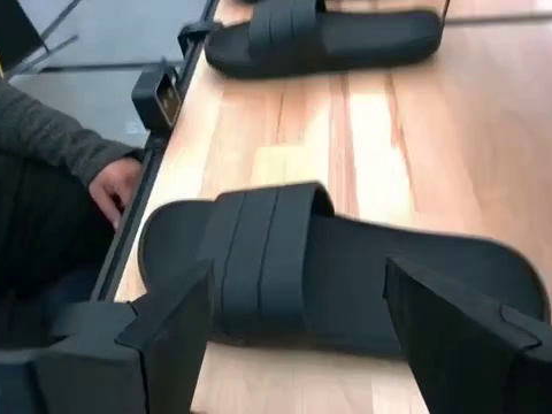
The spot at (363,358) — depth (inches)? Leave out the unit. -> 9
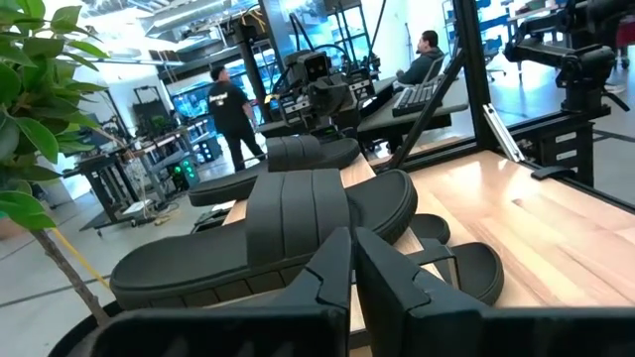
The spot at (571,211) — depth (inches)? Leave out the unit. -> 17
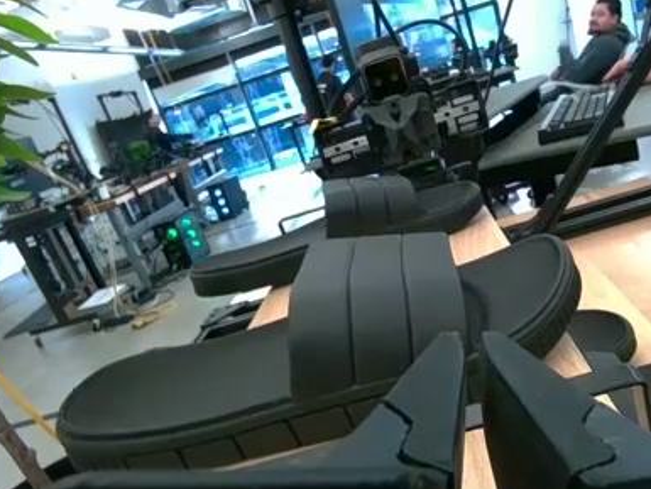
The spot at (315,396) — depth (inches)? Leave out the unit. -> 10
